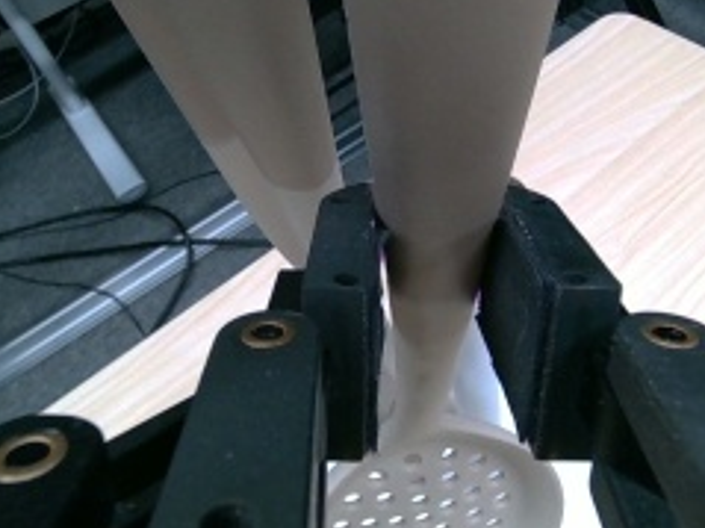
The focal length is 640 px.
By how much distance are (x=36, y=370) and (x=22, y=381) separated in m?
0.031

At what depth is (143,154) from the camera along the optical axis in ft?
4.926

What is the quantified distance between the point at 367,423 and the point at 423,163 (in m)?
0.036

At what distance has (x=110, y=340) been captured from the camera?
1.244m

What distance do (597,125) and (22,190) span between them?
4.520 ft

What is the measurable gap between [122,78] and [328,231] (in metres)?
1.763

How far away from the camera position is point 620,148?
0.494 meters

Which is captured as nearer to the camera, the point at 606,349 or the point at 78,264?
the point at 606,349

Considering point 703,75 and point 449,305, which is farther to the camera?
point 703,75

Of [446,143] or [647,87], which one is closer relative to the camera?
[446,143]

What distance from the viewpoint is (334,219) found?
0.098m

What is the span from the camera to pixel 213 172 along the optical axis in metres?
1.428

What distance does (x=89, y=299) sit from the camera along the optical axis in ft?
4.254

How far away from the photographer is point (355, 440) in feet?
0.285

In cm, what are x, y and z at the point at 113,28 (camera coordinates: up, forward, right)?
(67.0, 181.5, -67.5)

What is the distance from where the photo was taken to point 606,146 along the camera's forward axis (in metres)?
0.498

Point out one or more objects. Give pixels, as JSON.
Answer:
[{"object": "perforated bowl", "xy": [435, 511]}]

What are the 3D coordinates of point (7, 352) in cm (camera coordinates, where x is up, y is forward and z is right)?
(-16.8, 125.9, -65.8)
